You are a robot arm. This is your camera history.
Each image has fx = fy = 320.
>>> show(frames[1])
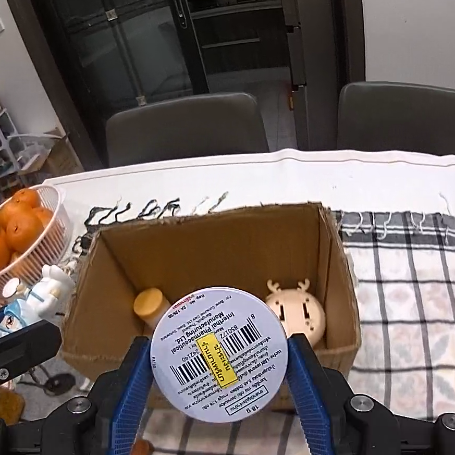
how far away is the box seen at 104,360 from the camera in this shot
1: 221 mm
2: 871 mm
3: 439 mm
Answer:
1
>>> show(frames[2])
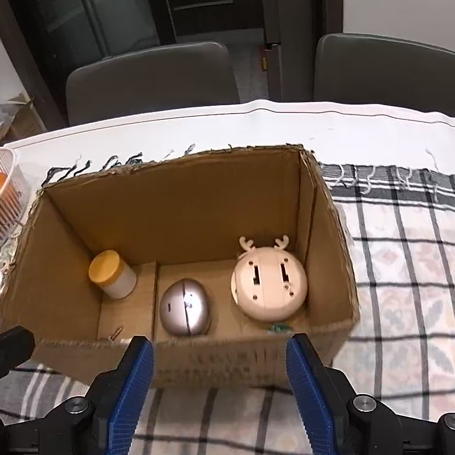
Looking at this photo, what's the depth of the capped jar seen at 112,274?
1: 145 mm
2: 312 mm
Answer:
2
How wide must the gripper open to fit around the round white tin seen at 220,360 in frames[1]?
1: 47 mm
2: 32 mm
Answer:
1
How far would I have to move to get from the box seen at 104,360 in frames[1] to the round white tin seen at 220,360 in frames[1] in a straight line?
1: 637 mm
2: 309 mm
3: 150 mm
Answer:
3
